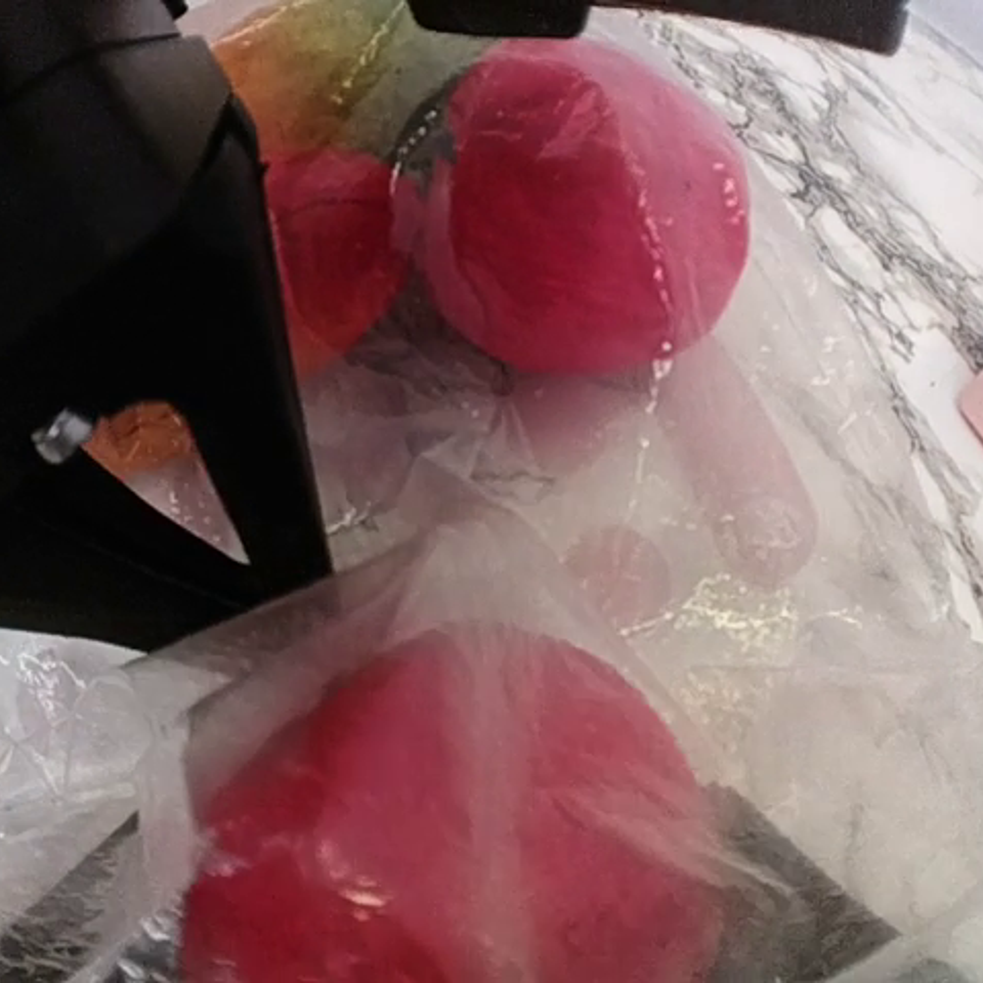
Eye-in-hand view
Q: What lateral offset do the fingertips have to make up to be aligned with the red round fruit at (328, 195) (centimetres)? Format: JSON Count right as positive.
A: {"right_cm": -2.0}
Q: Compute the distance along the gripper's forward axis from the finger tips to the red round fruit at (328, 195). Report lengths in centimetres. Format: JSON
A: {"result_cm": 8.0}
